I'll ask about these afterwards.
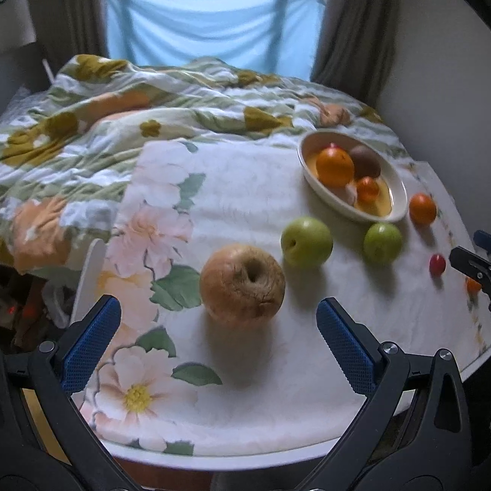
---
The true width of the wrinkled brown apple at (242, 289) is 68 mm.
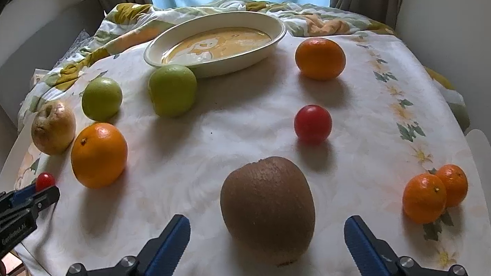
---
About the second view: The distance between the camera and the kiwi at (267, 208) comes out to 102 mm.
